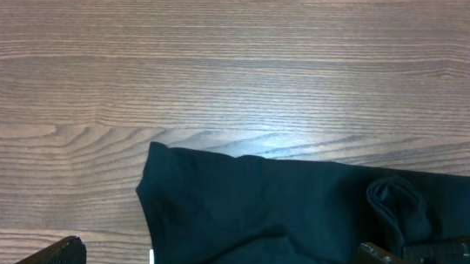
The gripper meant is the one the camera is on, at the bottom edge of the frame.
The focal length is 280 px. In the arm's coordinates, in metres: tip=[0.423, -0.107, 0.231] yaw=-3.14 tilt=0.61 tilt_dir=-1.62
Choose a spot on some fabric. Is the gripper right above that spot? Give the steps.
Fabric: at (261, 222)
Where the gripper would land: (212, 214)
Gap right in the picture ≈ 0.055 m
Gap up in the picture ≈ -0.009 m
Picture right, in the arm's axes = (cos(yaw), sin(yaw)) = (cos(-3.14), sin(-3.14)) = (-1.000, -0.002)
Picture up, in the arm's axes = (-sin(yaw), cos(yaw)) = (0.002, -1.000)
Move = gap right · picture right + gap up · picture up = 0.055 · (-1.000, -0.002) + (-0.009) · (0.002, -1.000) = (-0.055, 0.009) m
Target = tip + move = (0.423, -0.107) + (-0.055, 0.009) = (0.368, -0.098) m
Distance to move = √((-0.055)² + 0.009²) = 0.056 m
Lined up (within 0.02 m)? 0.056 ≥ 0.02, so no
